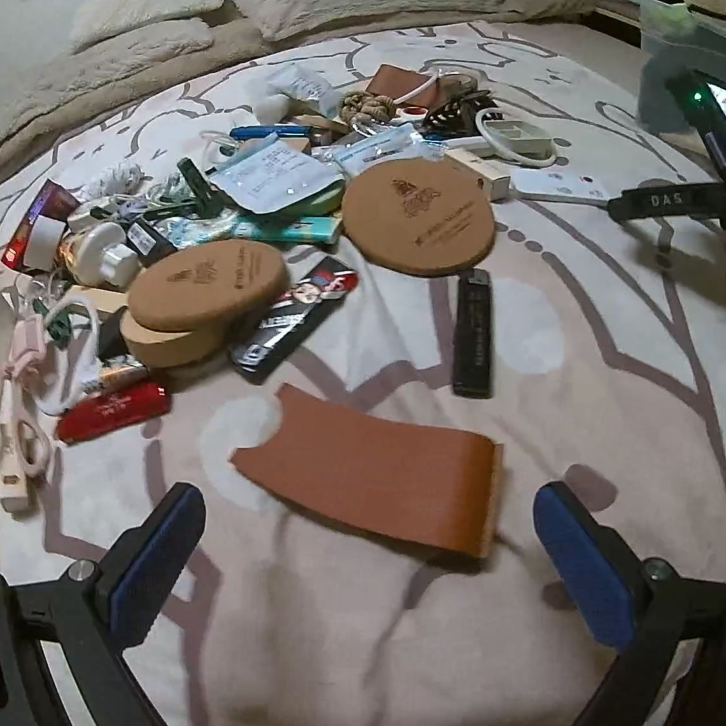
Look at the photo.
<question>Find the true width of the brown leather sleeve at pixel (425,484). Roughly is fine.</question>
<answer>approximately 44 mm</answer>
